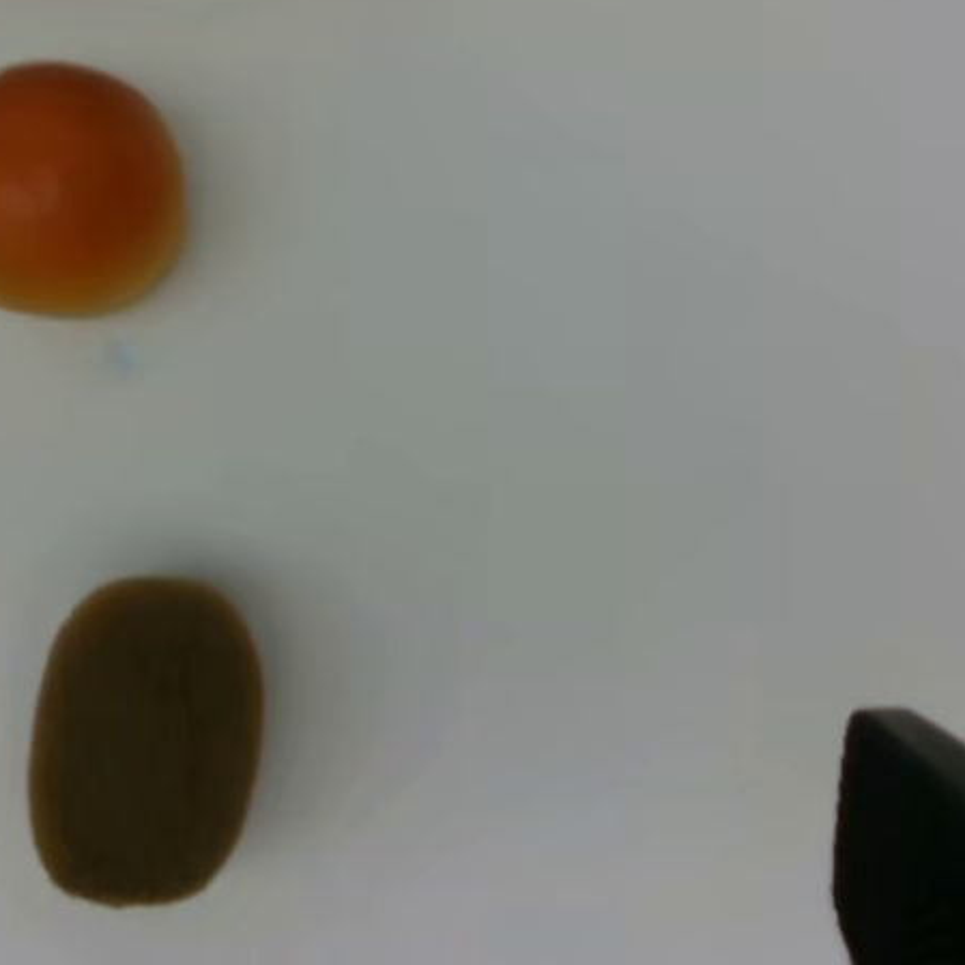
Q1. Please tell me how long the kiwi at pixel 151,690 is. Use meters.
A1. 0.074 m

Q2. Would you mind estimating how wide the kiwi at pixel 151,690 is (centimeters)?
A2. 5.1 cm

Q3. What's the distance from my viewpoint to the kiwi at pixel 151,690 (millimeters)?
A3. 304 mm

